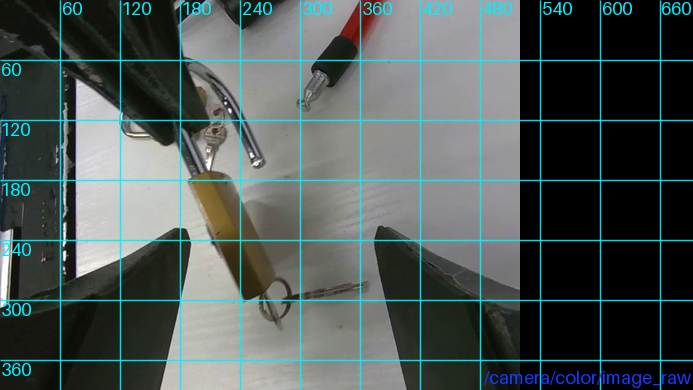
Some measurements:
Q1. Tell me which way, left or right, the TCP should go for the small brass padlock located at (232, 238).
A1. left

